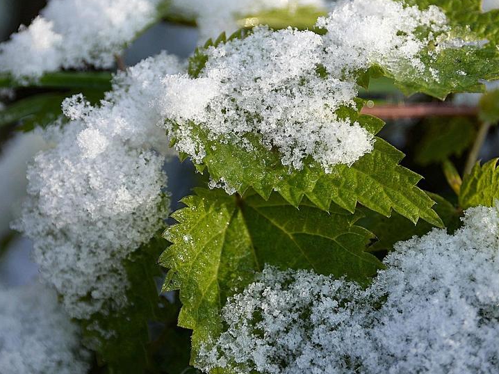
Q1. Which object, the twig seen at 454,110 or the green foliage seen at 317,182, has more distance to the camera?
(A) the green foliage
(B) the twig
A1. (B)

